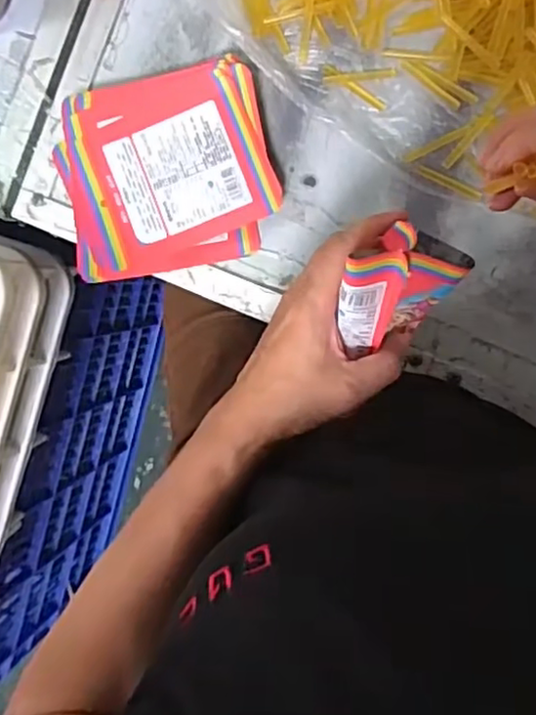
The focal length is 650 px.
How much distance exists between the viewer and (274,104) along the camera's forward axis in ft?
1.584

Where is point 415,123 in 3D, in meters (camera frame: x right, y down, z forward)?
(0.111, -0.177, 0.465)

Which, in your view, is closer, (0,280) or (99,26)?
(99,26)

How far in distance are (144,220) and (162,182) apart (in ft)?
0.106

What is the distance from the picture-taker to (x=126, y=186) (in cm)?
49.6

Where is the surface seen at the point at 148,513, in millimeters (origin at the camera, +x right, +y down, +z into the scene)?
(-71, 92, 420)

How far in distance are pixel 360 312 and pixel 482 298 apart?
15.1 cm

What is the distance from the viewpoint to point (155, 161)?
1.615 ft

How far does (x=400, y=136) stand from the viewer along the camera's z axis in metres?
0.469

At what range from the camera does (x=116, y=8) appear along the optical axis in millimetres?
499

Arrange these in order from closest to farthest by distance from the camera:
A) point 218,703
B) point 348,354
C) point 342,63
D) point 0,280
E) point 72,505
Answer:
1. point 218,703
2. point 348,354
3. point 342,63
4. point 0,280
5. point 72,505

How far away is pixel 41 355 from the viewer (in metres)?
0.718

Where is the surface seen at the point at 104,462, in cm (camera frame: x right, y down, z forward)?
(-26.4, 16.5, 112.8)

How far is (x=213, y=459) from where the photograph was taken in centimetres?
40.6

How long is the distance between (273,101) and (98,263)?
183mm

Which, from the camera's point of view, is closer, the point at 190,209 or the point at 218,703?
the point at 218,703

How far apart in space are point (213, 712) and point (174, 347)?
42.1 centimetres

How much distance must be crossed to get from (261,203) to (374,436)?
194 mm

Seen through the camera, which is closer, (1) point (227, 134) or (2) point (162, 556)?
(2) point (162, 556)

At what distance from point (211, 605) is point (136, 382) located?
892mm

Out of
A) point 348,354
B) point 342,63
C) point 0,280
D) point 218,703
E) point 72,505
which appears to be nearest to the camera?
point 218,703

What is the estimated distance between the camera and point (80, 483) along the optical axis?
41.77 inches

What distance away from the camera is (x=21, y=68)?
1.706 feet
